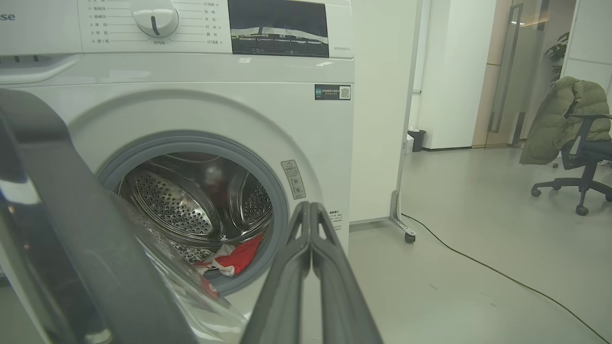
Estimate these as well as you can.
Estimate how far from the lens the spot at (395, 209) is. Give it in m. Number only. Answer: 1.121
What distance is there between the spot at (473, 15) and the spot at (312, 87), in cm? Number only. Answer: 309.7
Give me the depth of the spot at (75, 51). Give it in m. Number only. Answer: 0.230
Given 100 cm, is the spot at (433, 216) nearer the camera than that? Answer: No.
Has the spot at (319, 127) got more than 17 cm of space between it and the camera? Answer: Yes.
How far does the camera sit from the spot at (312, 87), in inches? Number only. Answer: 13.3
